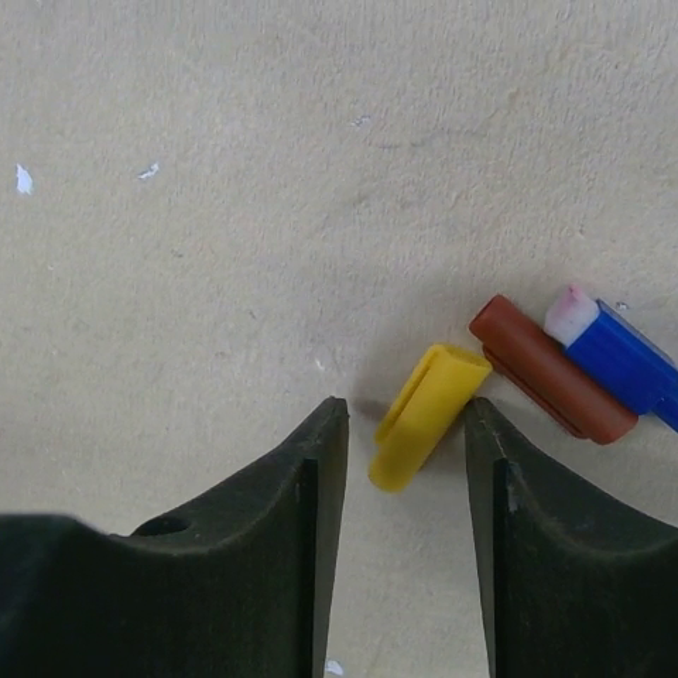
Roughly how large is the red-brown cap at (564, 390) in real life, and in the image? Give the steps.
Real size ≈ 4.1 cm
Opposite edges: (478, 312), (616, 438)
Size in pixels = √((616 − 478)² + (438 − 312)²) = 187 px
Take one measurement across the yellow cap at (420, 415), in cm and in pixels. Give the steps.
Real size ≈ 1.4 cm
Opposite edges: (397, 398), (444, 433)
Size in pixels = √((444 − 397)² + (433 − 398)²) = 59 px
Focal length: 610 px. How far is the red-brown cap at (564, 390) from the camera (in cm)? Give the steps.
Distance = focal length × real size / size in pixels = 610 × 4.1 / 187 = 13.4 cm
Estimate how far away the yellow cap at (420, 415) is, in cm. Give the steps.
Distance = focal length × real size / size in pixels = 610 × 1.4 / 59 = 14.5 cm
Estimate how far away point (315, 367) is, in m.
0.156
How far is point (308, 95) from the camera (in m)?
0.136
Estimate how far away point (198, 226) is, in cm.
15.1
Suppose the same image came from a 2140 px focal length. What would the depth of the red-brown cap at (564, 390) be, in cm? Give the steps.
Distance = focal length × real size / size in pixels = 2140 × 4.1 / 187 = 46.9 cm
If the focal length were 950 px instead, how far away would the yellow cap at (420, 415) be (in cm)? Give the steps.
Distance = focal length × real size / size in pixels = 950 × 1.4 / 59 = 22.5 cm
